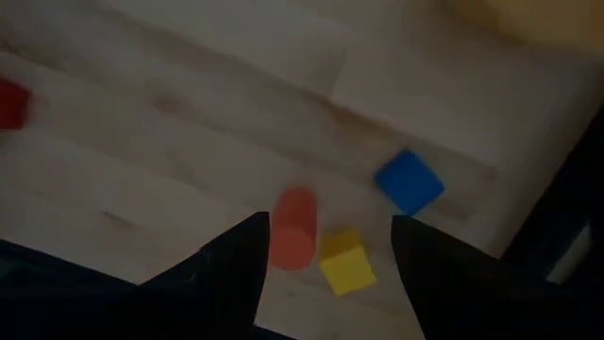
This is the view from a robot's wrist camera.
Left/right direction to push the red block at (11, 104) to the yellow cube at (344, 266): right.
Left/right direction to push the red block at (11, 104) to the blue cube at (409, 181): right.
The way the blue cube at (409, 181) must go, vertically in the frame, to land at the yellow cube at (344, 266) is down.
The vertical direction in the picture that takes the blue cube at (409, 181) to the red block at (11, 104) is up.
